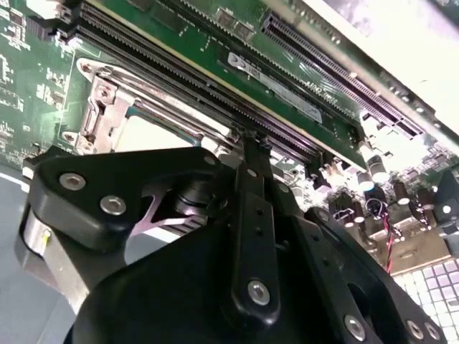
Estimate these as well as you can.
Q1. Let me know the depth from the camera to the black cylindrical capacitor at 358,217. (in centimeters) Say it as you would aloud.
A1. Eighteen centimetres.

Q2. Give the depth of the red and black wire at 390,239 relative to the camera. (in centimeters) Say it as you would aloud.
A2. Eighteen centimetres.

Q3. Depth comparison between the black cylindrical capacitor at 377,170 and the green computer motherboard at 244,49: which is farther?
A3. The black cylindrical capacitor.

